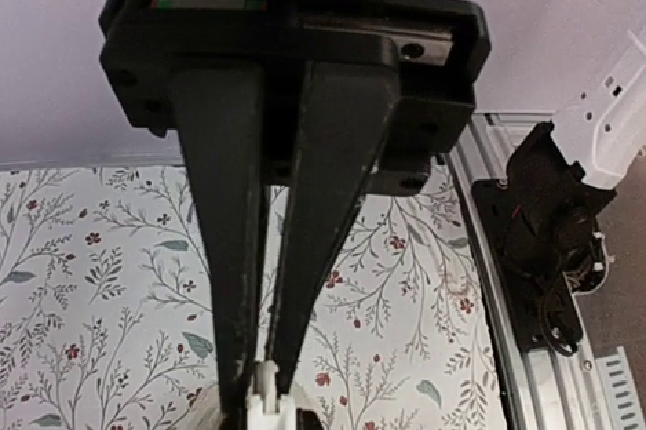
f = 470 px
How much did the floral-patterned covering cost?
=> The photo doesn't show what the covering cost, so I can't tell.
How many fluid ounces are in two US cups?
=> 16 fluid ounces
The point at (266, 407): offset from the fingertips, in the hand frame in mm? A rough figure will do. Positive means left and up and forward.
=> +1, +11, -2
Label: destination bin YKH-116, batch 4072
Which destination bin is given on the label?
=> The destination bin is YKH-116.
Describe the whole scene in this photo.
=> Two long black gripper fingers reach down over a white surface printed with leafy sprigs and small red flowers, with a white object near their tips. On the right, a black and white mechanical device is mounted beside a silver metal rail.
